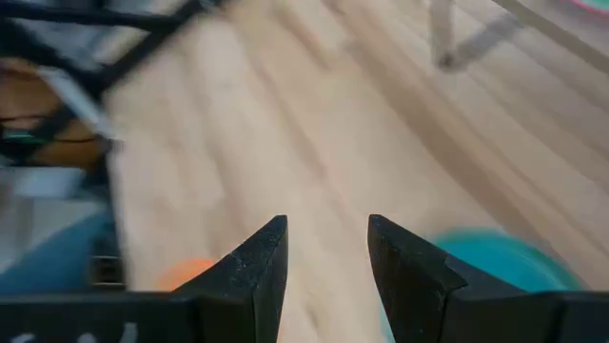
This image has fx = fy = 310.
So how far away from us is the spot at pixel (84, 141) in this picture?
(A) 88.1 cm (B) 152.4 cm
-> A
Depth reading at the spot at pixel (490, 267)?
(A) 27.4 cm (B) 16.0 cm (C) 46.9 cm
-> A
What depth does the camera see the spot at pixel (337, 256) at?
(A) 9.1 cm (B) 33.4 cm (C) 17.4 cm (D) 4.8 cm
-> B
The spot at pixel (282, 29) vs the spot at pixel (432, 271), which is nearer the lens?
(A) the spot at pixel (282, 29) (B) the spot at pixel (432, 271)
-> B
